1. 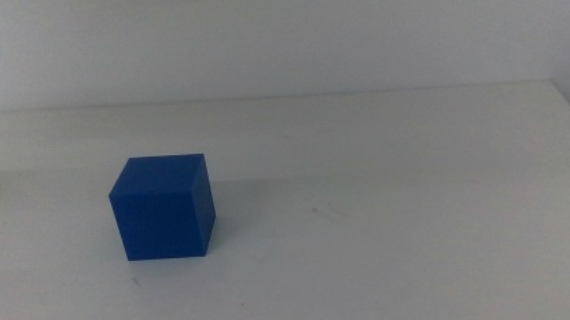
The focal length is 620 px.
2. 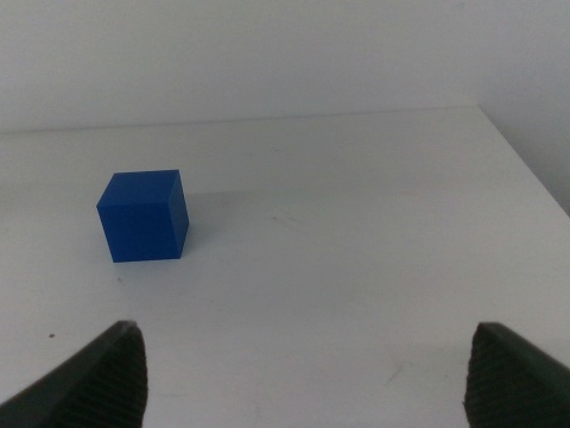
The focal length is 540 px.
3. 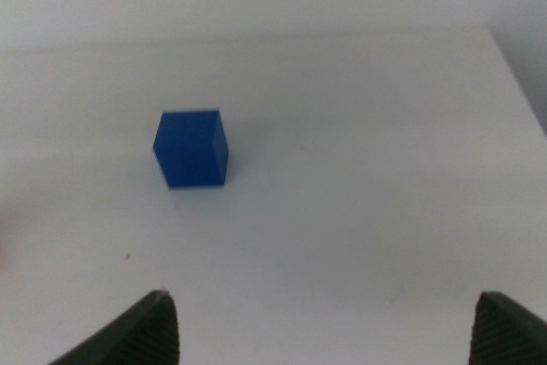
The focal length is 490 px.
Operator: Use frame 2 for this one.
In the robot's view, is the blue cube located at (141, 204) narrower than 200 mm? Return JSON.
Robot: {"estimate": true}
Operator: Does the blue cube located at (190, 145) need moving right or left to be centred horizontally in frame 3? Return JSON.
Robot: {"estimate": "right"}
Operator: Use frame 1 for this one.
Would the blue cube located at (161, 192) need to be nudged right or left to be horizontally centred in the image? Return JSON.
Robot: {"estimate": "right"}
